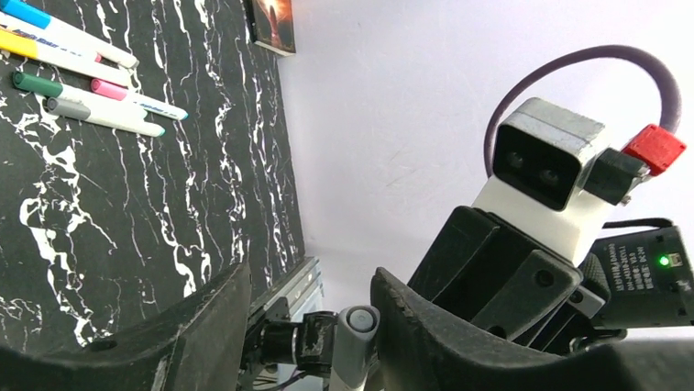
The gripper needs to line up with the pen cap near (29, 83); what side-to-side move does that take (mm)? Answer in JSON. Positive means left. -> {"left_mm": 204}
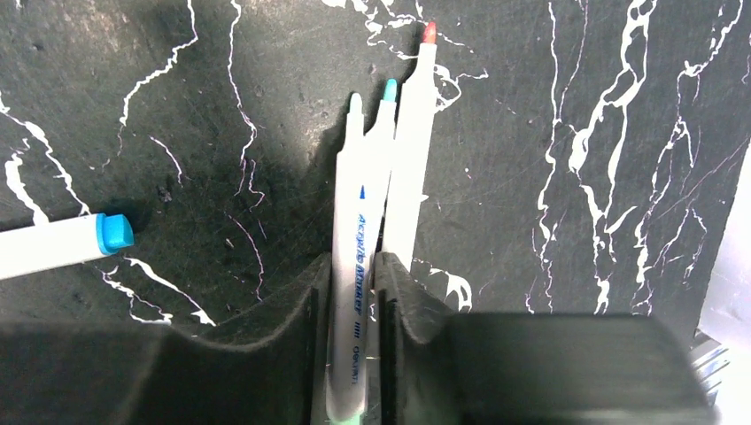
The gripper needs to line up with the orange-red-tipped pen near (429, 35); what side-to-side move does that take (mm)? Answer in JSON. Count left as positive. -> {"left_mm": -27}
